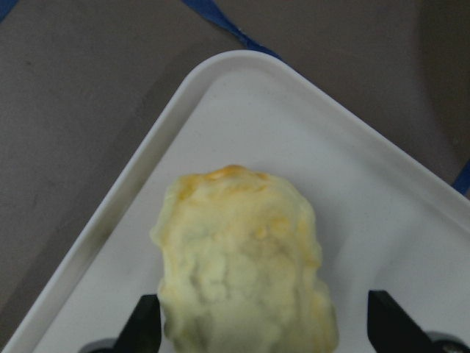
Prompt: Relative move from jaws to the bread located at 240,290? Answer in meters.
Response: 0.011 m left, 0.019 m up and 0.030 m back

